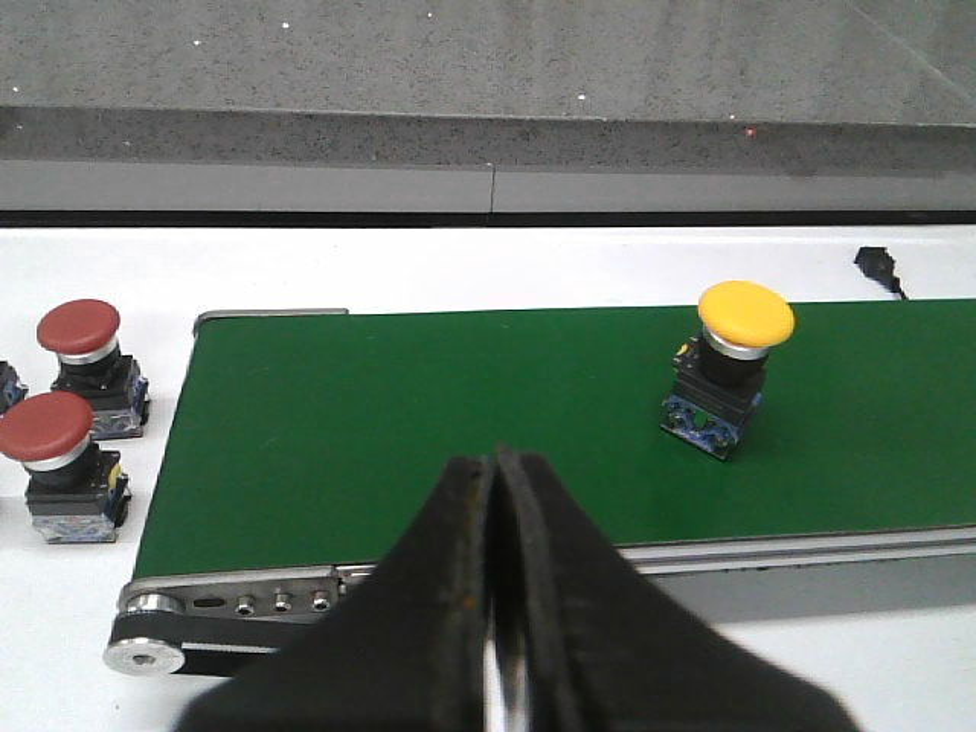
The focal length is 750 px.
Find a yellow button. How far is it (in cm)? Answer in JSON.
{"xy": [740, 311], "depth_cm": 31.1}
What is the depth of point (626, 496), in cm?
32.5
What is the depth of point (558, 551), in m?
0.09
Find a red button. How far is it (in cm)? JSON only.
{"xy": [46, 426], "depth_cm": 32.6}
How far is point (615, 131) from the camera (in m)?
0.54
